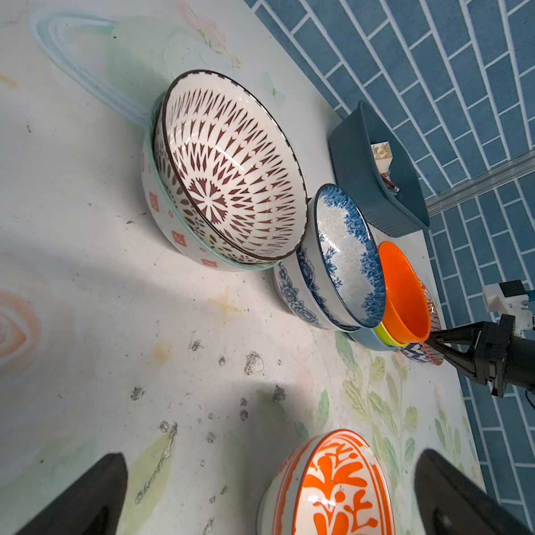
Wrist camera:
In my own camera frame, to point at the lattice bowl at pixel 230,170 I have to go up.
Horizontally, the blue-floral bowl at pixel 346,259 is offset from the gripper to the right.
In the pointing direction, the distance still to close between the jaws and the blue-floral bowl at pixel 346,259 is 22.7 cm.
Along the gripper's pointing direction, the lattice bowl at pixel 230,170 lies ahead of the fingertips by 18.2 cm.
Measured against the claw, the lattice bowl at pixel 230,170 lies left.
